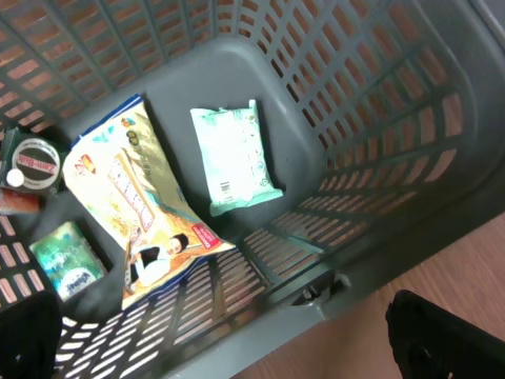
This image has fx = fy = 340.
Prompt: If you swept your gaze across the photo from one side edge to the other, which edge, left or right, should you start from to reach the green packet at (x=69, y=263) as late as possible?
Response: right

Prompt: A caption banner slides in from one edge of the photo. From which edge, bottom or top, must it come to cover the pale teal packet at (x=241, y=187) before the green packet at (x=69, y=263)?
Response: top

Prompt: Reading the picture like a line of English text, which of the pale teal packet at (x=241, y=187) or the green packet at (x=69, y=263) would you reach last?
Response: the pale teal packet

